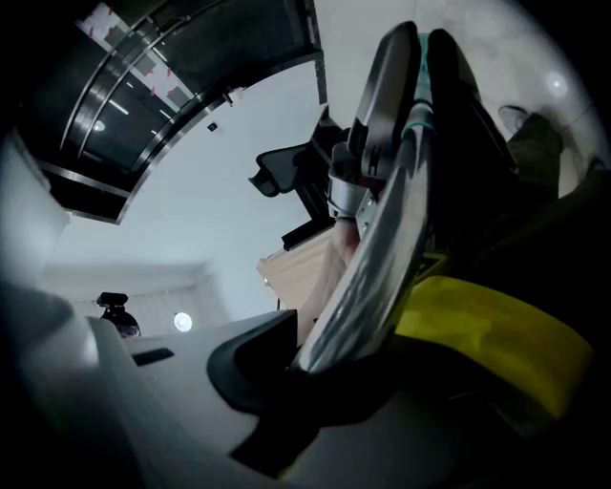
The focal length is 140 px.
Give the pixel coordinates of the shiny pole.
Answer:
(377, 248)

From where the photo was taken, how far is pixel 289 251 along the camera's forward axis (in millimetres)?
1201
